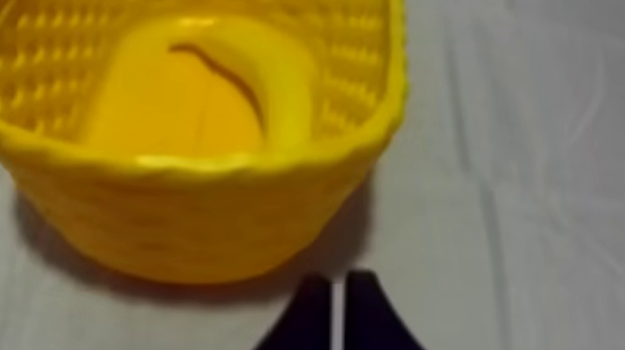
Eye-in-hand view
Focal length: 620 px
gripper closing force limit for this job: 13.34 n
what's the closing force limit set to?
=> 13.34 n
Determine whether the surface at <210, 212> or the surface at <572, 48> is closer to the camera.
=> the surface at <210, 212>
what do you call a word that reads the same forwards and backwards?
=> a palindrome
Who is nearer to the camera, the banana at <246, 67> or the basket at <196, 219>?
=> the basket
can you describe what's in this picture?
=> a blurry close-up of a yellow woven-look basket with a banana in it, sitting on a pale cloth-like surface with dark gripper tips at the bottom edge.
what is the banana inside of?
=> the banana is in a yellow basket.
Estimate depth: the surface at <323, 40>.
=> about 37.6 cm
Depth to the surface at <443, 0>, please.
=> about 45.1 cm
